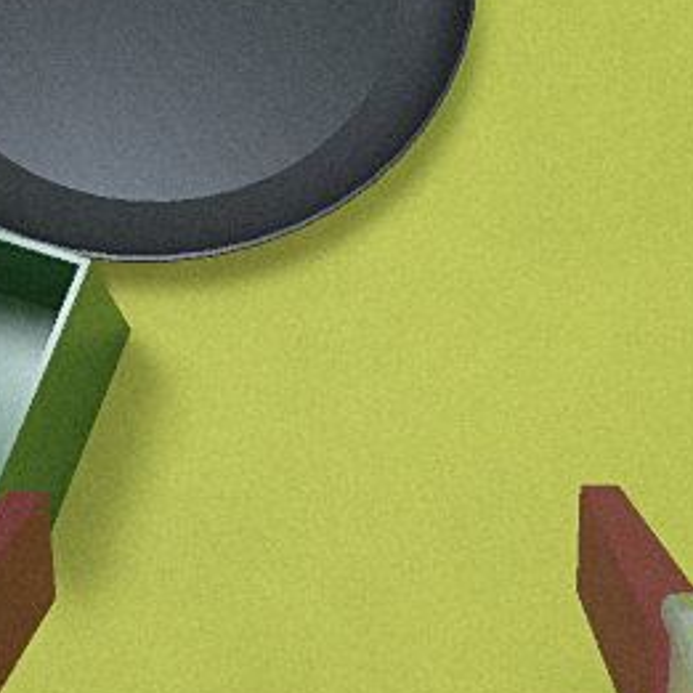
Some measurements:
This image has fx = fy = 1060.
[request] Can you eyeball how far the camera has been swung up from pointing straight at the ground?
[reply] 15 degrees
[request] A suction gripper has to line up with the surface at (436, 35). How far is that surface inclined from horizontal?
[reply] 24 degrees
